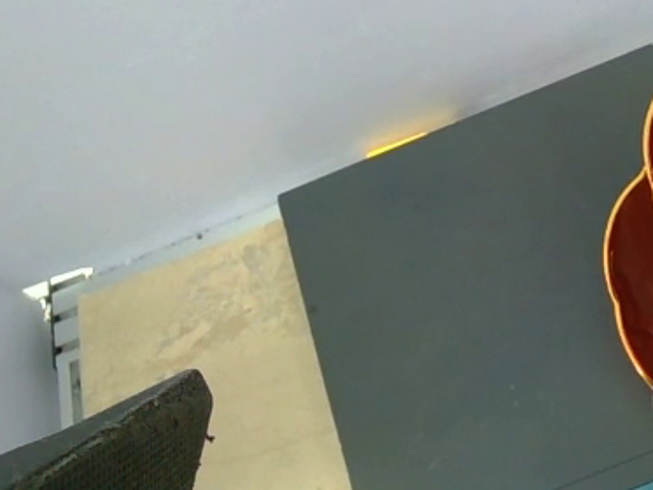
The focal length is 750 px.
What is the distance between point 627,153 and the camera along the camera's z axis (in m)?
0.485

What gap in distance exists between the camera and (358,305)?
1.673 feet

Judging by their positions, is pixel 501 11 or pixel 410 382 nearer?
pixel 410 382

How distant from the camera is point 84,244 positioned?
66.3 cm

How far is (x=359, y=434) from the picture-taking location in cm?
47.0

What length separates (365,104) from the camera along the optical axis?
1.933 ft

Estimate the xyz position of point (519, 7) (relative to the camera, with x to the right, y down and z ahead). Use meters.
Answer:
(0.141, -0.175, 0.538)

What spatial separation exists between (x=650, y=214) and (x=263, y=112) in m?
0.292

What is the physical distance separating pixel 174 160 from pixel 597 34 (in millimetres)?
343

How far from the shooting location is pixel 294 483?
51.7 centimetres

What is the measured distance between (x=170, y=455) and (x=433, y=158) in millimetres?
427

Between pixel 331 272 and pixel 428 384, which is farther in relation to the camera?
pixel 331 272

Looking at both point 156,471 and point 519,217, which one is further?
point 519,217

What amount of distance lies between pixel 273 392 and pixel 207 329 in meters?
0.080

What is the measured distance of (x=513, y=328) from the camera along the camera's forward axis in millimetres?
462

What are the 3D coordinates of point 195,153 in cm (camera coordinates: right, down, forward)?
(-9.5, -6.9, 60.0)

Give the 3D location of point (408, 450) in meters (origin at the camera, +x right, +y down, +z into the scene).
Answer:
(0.050, 0.124, 0.454)

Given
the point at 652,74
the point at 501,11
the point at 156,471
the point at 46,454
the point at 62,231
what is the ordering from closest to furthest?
the point at 46,454 → the point at 156,471 → the point at 652,74 → the point at 501,11 → the point at 62,231

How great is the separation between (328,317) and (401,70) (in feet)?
0.640

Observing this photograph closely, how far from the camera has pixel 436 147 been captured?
54.2cm

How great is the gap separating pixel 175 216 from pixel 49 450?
21.81 inches

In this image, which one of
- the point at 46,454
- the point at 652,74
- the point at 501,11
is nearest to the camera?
the point at 46,454

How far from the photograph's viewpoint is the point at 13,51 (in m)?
0.501
